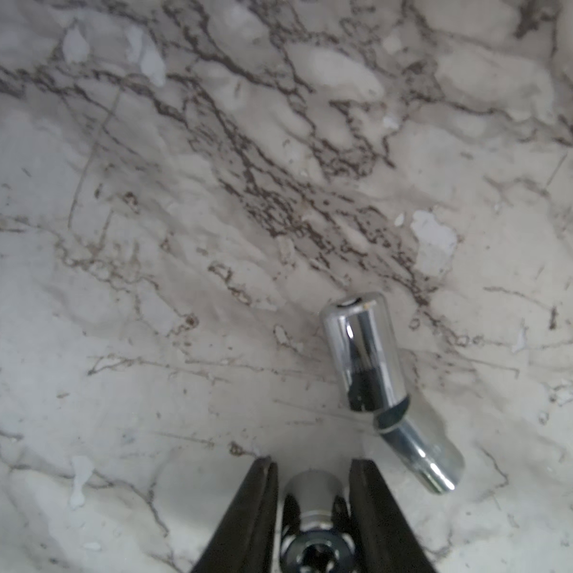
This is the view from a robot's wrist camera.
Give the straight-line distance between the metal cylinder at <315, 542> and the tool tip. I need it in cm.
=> 2.2 cm
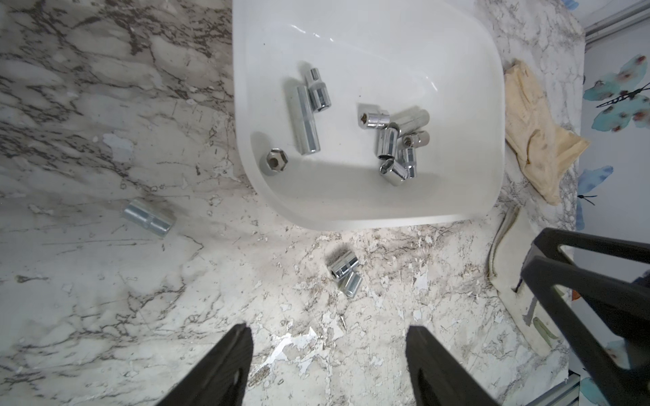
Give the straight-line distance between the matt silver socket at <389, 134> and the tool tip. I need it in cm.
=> 18.0 cm
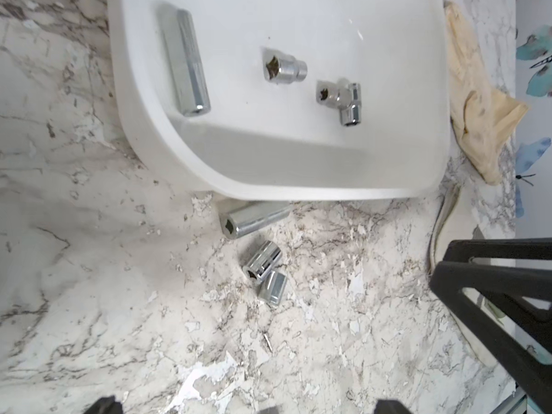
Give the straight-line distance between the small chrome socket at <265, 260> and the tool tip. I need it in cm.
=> 11.5 cm
